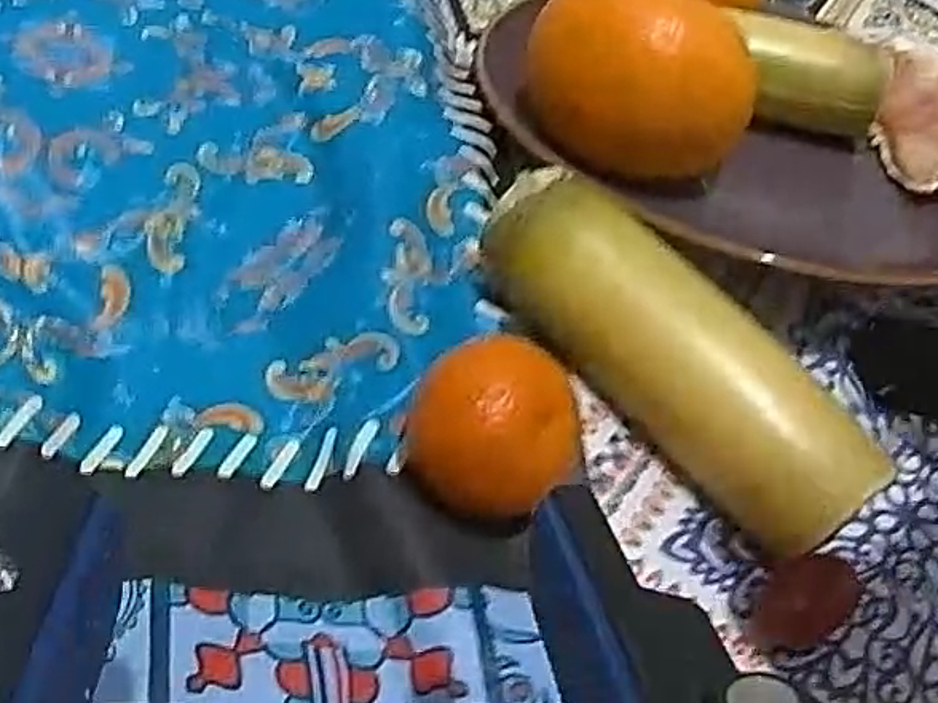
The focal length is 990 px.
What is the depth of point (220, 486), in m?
0.204
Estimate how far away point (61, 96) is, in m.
0.257
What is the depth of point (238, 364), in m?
0.227
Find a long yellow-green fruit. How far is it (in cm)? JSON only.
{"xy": [678, 341], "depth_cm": 20.9}
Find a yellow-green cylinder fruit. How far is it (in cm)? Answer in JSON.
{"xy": [814, 67], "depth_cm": 28.8}
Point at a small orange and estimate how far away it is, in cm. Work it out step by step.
Location: (495, 424)
Edges: (427, 493), (561, 365)
Size in pixels = √((561 − 427)² + (493 − 365)²) = 185 px
Real size ≈ 3.8 cm
Depth = focal length × real size / size in pixels = 990 × 3.8 / 185 = 20.3 cm
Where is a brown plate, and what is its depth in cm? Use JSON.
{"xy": [836, 206], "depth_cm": 27.9}
